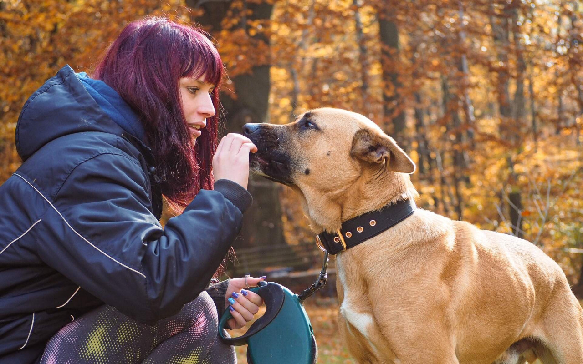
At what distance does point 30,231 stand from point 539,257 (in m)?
2.93

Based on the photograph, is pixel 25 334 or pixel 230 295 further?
pixel 230 295

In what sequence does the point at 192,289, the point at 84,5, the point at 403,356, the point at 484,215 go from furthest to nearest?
1. the point at 484,215
2. the point at 84,5
3. the point at 403,356
4. the point at 192,289

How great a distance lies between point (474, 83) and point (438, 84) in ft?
42.2

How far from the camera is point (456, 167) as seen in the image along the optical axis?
1119cm

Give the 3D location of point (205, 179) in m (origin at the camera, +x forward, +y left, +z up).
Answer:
(3.09, 0.50, 0.02)

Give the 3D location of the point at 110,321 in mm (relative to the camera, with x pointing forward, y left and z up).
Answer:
(2301, 779, -604)

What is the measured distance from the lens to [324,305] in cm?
1009

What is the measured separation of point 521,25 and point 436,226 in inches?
282

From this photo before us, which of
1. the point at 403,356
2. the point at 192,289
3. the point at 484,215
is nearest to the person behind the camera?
the point at 192,289

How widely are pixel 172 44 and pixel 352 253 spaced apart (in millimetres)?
1440

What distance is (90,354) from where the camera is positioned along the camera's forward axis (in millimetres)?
2205

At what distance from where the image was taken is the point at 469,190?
12547 mm

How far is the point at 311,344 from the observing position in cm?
285

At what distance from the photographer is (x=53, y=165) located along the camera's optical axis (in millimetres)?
1938

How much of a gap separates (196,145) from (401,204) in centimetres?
121

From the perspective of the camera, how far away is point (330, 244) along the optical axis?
307 centimetres

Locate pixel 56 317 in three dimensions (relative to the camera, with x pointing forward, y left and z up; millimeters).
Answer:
(2193, 967, -557)

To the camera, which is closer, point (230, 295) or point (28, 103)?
point (28, 103)

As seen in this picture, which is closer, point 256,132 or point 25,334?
point 25,334

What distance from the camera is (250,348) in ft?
9.55

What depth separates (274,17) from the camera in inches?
406

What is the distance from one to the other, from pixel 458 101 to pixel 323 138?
727 centimetres
